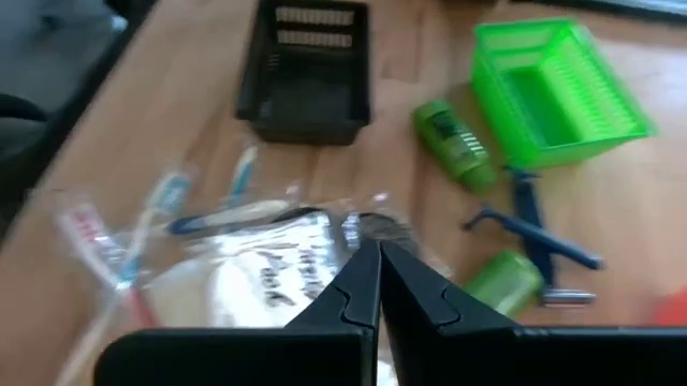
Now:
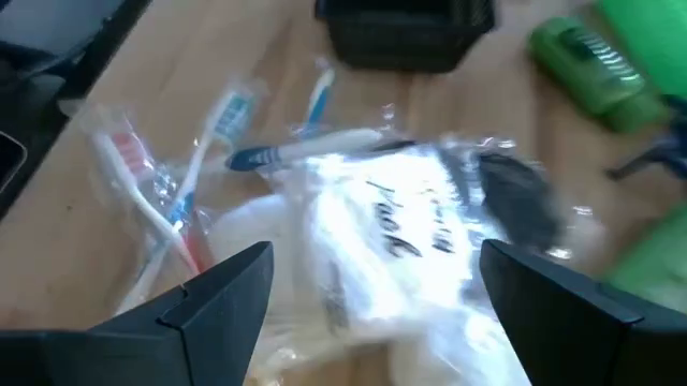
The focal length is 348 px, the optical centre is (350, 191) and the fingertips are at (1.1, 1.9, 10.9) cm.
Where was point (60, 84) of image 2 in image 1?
[22, 165]
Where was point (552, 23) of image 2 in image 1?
[426, 107]
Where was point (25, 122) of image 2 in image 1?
out of view
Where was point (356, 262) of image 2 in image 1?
[243, 313]
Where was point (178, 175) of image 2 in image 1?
[128, 239]
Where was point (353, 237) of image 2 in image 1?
[243, 295]
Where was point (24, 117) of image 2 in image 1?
out of view
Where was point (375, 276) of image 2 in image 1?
[255, 322]
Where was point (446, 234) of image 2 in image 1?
[315, 286]
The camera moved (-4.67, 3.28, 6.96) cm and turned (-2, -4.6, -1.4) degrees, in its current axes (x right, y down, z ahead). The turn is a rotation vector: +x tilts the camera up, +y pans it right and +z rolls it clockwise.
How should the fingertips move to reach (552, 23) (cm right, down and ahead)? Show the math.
Match in image 1: (426, 107)
Lens distortion: small
Corrected for the turn = (426, 107) rotated by (2, 4.6, 1.4) degrees = (459, 94)
Disparity in x = 459 - 552 = -93 px
Pixels from centre = 459 - 350 = 109 px
Depth = (focal length * move right - pixels from centre * move ahead) / disparity = (348 * (-4.67) - 109 * 6.96) / (-93) = (-1625.16 - 758.64) / (-93) = -2383.8 / (-93) = 25.6 cm
Right of the camera: about 15.0 cm
Down from the camera: about -12.6 cm
Offset = (right, down, depth) - fingertips = (15.0, -12.6, 25.6) - (1.1, 1.9, 10.9) = (13.9, -14.5, 14.7) cm
Is that point where the fingertips would close? no
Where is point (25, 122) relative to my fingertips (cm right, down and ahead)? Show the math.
Match in image 1: out of view, so can't triangulate
Depth by eye: about 21.0 cm
Right of the camera: about -20.0 cm
Down from the camera: about -4.2 cm
Offset = (right, down, depth) - fingertips = (-20.0, -4.2, 21.0) - (1.1, 1.9, 10.9) = (-21.1, -6.1, 10.1) cm
Is that point where the fingertips would close? no
